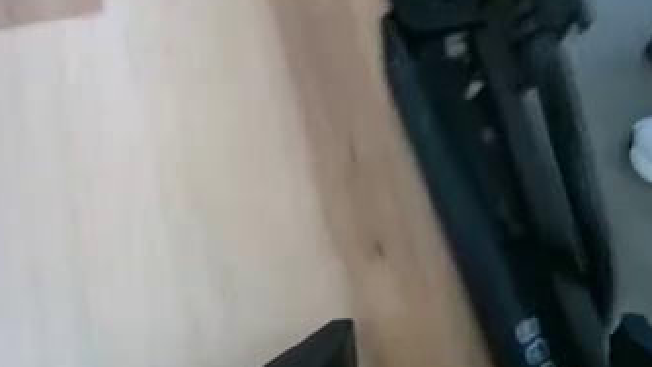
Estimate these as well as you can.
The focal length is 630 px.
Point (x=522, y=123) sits 0.11 metres from the camera.
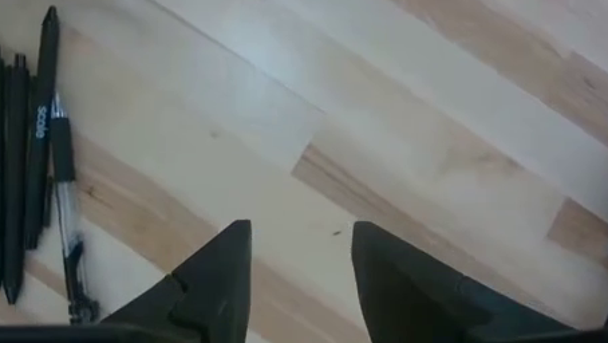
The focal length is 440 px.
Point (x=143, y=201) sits 0.25 metres from the camera.
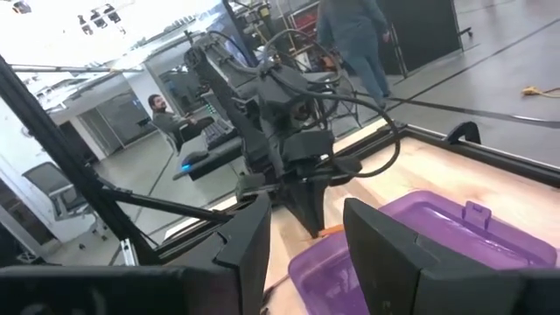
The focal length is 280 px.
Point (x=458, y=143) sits 0.58 metres from the camera.
